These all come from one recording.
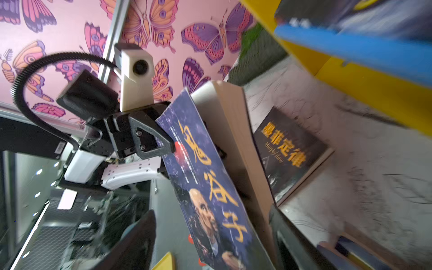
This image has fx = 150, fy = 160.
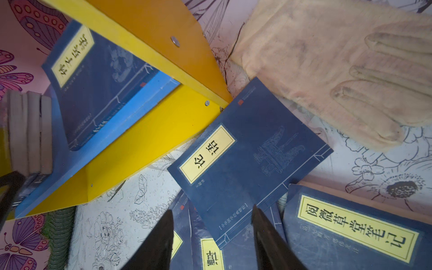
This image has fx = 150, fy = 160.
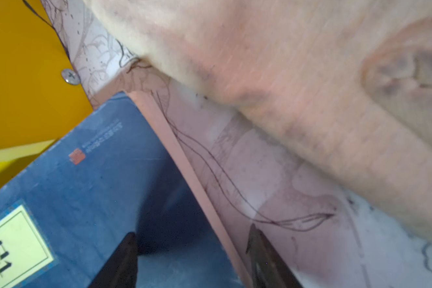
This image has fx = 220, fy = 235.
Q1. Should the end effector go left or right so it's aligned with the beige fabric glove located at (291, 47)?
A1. right

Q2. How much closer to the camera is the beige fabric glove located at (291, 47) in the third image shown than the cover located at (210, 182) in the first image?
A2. 0.076 metres

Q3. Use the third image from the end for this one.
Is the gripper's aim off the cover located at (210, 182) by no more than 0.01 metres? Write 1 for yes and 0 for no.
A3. 0

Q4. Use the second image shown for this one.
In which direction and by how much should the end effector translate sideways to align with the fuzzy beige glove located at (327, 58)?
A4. 0.151 metres to the right

